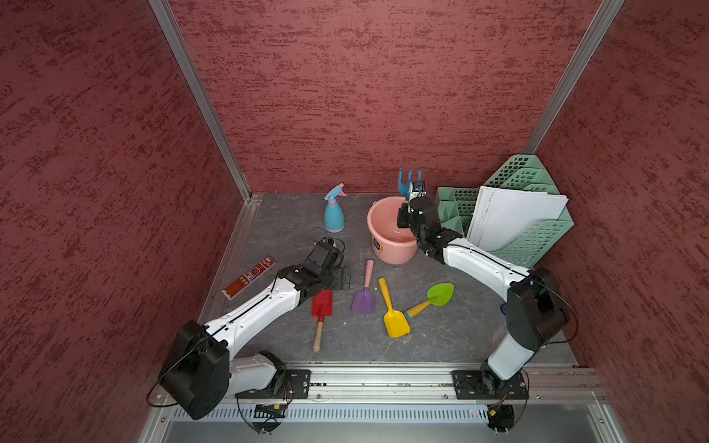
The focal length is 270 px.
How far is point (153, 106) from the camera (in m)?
0.71
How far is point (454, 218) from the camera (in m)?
1.06
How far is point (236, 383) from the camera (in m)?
0.52
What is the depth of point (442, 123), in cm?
98.5
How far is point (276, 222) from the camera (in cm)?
113.1
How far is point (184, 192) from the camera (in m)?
0.84
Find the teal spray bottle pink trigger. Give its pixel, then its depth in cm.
(334, 217), 106.8 cm
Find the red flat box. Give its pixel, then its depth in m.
(232, 291), 0.919 m
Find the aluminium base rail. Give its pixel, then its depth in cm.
(310, 402), 73.3 cm
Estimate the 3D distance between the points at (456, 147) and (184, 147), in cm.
96.7
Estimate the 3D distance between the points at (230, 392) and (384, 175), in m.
0.92
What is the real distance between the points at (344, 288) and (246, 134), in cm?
70.7
